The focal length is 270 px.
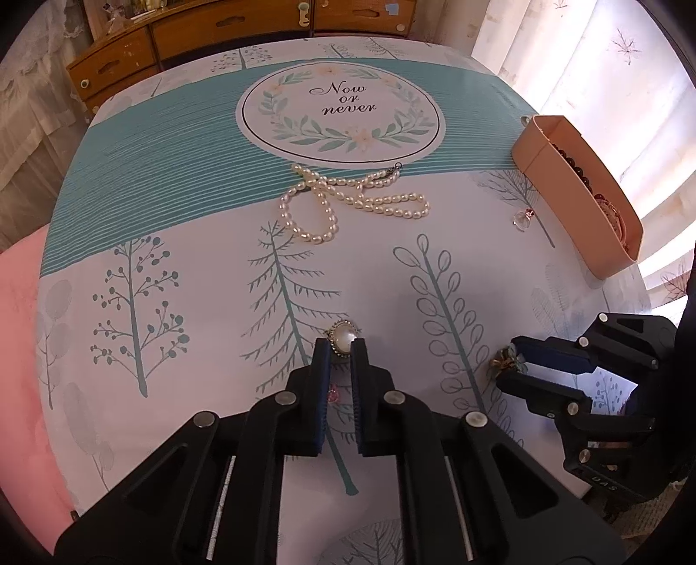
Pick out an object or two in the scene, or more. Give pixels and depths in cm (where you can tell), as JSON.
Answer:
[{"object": "pink box", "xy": [566, 204], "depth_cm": 17.6}, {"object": "round pearl brooch", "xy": [344, 335], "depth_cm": 13.5}, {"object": "white pearl necklace", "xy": [348, 200]}]

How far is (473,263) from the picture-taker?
16.1 centimetres

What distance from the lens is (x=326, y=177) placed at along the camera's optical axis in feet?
0.563

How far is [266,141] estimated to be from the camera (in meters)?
0.190

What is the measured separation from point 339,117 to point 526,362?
243mm

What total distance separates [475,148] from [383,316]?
0.621 ft

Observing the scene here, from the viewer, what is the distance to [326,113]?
20.9 cm

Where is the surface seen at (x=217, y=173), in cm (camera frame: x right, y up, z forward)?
(-9.2, 7.4, 17.4)

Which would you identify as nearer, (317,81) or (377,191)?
(377,191)

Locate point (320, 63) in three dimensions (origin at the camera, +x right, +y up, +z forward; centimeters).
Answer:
(-2.6, 25.9, 25.7)

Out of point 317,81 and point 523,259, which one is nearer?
point 523,259

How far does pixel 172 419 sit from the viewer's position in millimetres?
109

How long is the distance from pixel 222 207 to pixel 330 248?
78 mm

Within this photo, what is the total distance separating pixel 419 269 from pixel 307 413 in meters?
0.110

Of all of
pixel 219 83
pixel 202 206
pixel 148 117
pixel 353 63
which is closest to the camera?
pixel 202 206

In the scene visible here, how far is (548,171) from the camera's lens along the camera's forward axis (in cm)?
17.9

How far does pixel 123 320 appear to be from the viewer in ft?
0.414

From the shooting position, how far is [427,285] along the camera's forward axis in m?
0.152
